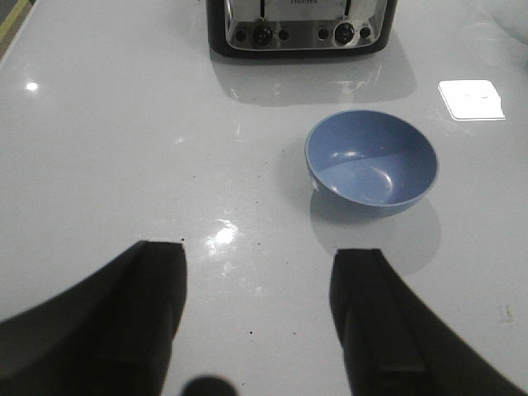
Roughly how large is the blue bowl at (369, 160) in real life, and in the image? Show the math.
True span ≈ 13.3 cm
Edge pixels: (311, 131), (426, 191)
Apparent span = √((426 - 311)² + (191 - 131)²) = 130 px
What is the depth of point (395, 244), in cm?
41.2
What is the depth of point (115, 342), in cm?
8.0
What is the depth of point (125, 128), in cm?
51.5
